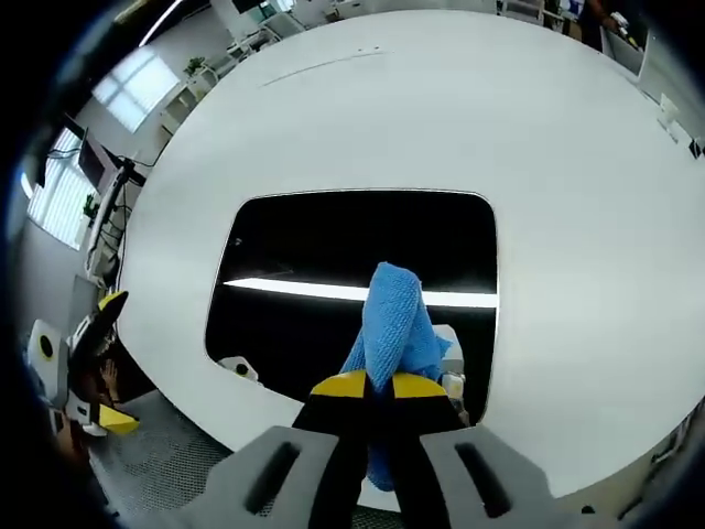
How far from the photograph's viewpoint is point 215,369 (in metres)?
0.164

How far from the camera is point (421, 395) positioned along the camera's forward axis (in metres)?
0.080

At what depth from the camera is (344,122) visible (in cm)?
21.9

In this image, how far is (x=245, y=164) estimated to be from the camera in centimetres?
24.4

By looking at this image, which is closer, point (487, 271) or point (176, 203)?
point (487, 271)

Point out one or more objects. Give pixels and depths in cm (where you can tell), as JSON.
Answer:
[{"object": "mirror", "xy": [331, 237]}, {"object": "cleaning cloth", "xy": [391, 320], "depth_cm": 10.1}]

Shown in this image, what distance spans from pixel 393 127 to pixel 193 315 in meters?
0.281

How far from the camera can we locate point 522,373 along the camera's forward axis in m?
0.108

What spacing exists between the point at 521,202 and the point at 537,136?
0.325 ft

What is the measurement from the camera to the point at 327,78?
280 mm

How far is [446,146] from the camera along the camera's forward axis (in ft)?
0.571

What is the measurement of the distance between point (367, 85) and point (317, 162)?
0.157m

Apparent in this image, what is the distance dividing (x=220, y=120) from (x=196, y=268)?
0.371m

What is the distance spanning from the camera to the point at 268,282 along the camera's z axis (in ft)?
0.552

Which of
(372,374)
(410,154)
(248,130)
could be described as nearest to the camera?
(372,374)

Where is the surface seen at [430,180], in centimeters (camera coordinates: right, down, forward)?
(5.0, -6.8, 16.6)

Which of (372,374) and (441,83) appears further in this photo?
(441,83)

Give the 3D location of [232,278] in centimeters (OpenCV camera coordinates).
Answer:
(-11.7, 0.9, 18.1)
